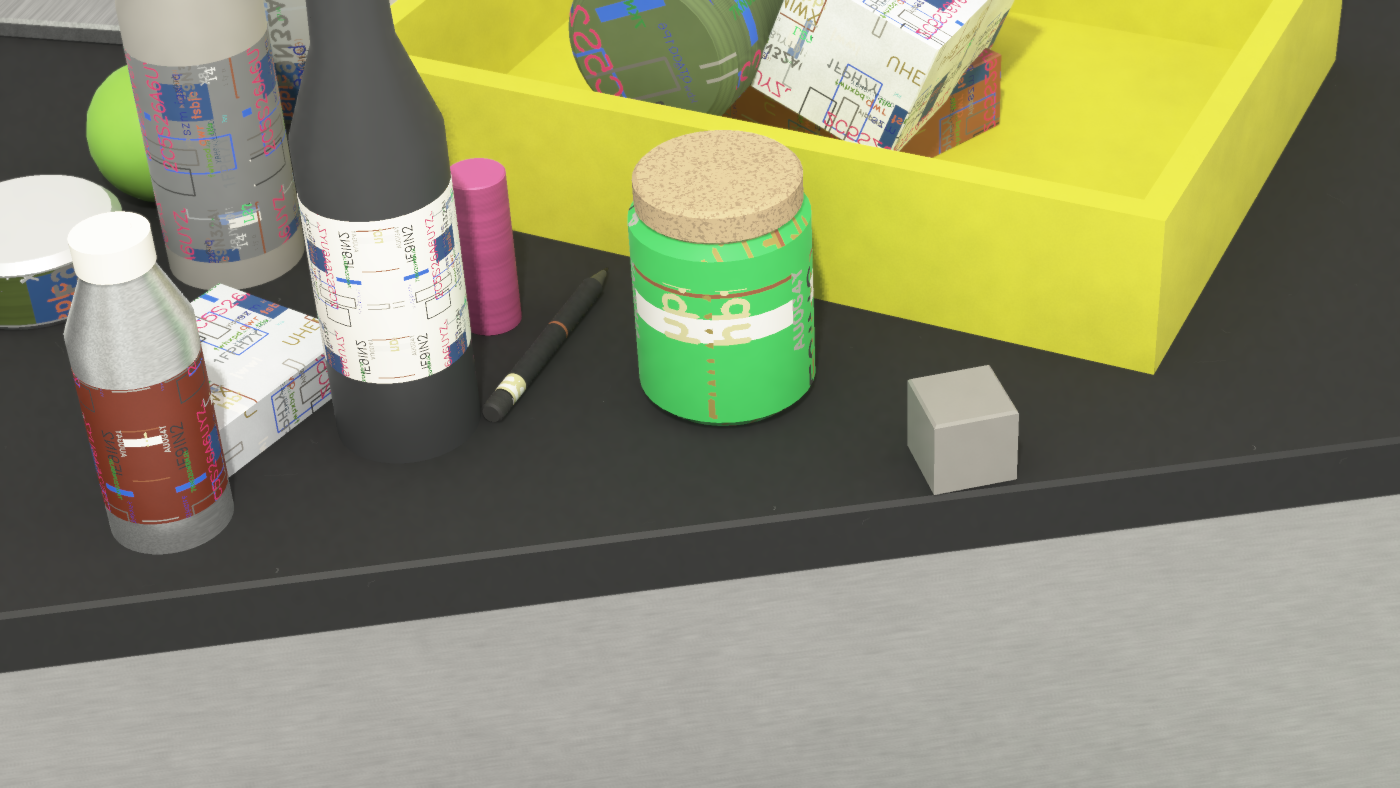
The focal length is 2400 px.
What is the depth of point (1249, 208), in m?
1.105
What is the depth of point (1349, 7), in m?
1.263
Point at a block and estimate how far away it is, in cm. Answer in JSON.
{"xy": [962, 429], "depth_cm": 92.6}
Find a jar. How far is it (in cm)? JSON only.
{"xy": [722, 277], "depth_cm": 93.8}
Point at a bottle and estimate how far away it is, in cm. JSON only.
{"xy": [144, 391], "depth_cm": 89.2}
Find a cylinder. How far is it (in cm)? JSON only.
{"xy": [486, 245], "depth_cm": 102.3}
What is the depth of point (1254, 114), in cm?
106.8
